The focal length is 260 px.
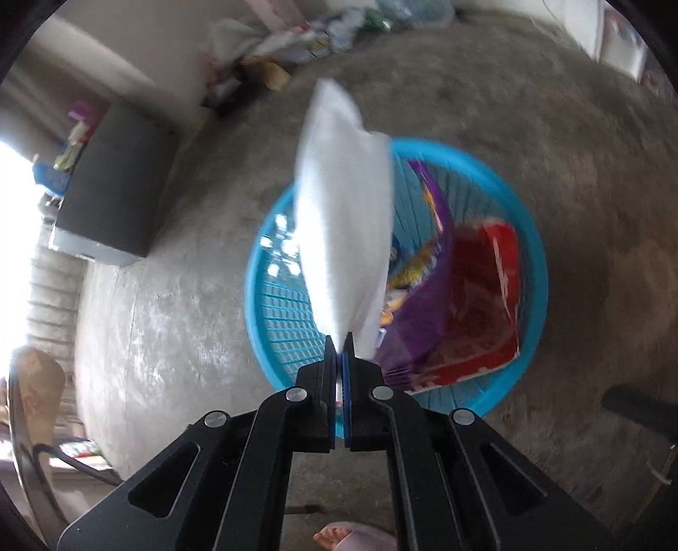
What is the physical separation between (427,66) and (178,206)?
0.881 m

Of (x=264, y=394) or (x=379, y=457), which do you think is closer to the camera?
(x=379, y=457)

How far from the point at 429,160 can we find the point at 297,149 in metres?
0.458

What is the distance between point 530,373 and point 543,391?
4.1cm

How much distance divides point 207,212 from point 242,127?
312 mm

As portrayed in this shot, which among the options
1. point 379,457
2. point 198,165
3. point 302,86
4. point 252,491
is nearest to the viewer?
point 252,491

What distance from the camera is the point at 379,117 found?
48.8cm

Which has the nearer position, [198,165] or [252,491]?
[252,491]

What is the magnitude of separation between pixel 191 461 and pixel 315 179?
0.384 feet

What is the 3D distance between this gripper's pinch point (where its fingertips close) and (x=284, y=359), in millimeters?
123

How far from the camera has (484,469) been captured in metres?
0.042

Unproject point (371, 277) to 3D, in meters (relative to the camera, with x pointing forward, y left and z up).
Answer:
(0.123, -0.017, 0.001)

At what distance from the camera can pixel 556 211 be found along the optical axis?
11.99 inches

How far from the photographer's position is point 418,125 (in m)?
0.445

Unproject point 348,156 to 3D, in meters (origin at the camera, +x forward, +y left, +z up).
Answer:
(0.116, -0.006, 0.060)

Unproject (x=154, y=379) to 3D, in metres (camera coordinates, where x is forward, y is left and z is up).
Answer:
(0.646, 0.587, -0.318)

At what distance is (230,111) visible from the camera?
754 mm

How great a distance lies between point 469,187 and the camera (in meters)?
0.179

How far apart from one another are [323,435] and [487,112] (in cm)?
59.2

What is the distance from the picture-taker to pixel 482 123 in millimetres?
388

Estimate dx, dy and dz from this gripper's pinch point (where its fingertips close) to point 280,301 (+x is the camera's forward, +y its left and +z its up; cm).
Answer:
(12.7, 5.7, 1.6)

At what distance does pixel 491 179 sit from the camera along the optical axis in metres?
0.166

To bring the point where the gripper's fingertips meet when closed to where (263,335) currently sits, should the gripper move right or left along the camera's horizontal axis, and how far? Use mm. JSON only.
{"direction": "left", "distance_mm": 70}

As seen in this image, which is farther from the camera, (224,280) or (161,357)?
(161,357)

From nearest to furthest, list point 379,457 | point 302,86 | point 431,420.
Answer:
point 431,420 → point 379,457 → point 302,86

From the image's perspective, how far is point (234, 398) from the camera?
0.490 meters

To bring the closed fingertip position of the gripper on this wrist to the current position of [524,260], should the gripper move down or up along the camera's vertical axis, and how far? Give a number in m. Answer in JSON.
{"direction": "up", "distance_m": 0.050}
